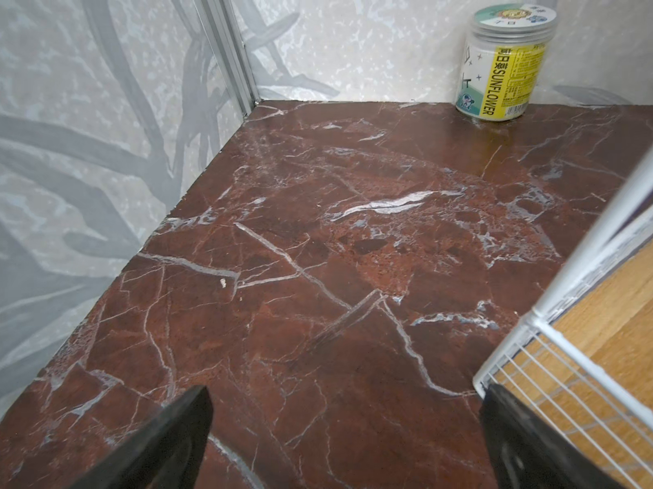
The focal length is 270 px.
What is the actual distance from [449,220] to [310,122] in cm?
22.5

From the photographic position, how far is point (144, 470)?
70 mm

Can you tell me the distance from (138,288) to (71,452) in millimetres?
104

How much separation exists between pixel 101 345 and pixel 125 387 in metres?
0.043

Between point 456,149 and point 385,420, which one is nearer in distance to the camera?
point 385,420

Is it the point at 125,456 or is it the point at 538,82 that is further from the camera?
the point at 538,82

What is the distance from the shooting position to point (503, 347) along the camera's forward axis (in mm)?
114

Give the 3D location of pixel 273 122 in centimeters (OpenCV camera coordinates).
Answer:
(-6.9, -15.3, 37.3)

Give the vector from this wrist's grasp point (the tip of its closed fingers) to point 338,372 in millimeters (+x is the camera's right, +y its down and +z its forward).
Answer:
(1, 25, 76)

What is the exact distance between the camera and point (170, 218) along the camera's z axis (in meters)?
0.284

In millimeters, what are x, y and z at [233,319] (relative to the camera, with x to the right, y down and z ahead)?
(-67, 51, 206)

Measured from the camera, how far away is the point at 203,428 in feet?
0.315

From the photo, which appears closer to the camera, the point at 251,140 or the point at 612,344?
the point at 612,344

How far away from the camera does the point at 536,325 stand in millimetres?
91

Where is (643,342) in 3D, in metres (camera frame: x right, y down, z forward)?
(0.183, 0.053, 0.145)

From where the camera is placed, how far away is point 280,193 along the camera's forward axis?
0.284 meters

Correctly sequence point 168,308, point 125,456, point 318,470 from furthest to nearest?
1. point 168,308
2. point 318,470
3. point 125,456

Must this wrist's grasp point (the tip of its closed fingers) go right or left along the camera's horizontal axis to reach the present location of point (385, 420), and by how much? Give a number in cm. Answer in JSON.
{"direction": "right", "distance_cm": 2.6}

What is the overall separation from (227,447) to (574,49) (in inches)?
19.25

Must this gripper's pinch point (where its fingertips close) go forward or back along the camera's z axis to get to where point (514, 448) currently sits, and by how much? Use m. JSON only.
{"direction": "back", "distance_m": 0.022}

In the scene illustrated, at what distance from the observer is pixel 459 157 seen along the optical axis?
10.94 inches

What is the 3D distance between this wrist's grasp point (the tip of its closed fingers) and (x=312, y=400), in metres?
0.080

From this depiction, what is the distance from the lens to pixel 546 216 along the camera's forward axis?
216 millimetres

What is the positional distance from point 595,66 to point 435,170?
0.809 ft

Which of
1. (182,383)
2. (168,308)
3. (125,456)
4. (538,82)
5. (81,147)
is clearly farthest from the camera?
(538,82)

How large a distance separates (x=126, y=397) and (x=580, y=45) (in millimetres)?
531

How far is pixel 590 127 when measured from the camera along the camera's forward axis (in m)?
0.276
